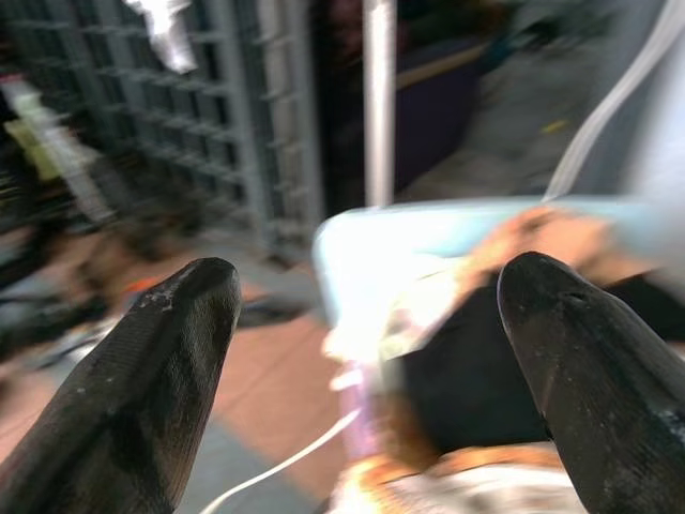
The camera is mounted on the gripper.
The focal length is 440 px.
From where this photo was taken, how far away is the spot at pixel (422, 214)? Tell me briefly.

It's about 0.462 meters away.

What's the depth to the spot at pixel (381, 437)? Tell me briefly.

0.295 meters from the camera.

Has the spot at pixel (590, 374) got more than 0.093 meters of space between it and the camera? Answer yes or no.

no

Need to know the nearer one: the spot at pixel (537, 284) or the spot at pixel (629, 271). Tell me briefly.

That's the spot at pixel (537, 284).

closer to camera: the spot at pixel (551, 492) or the spot at pixel (439, 336)? Tell me briefly.

The spot at pixel (551, 492) is nearer the lens.

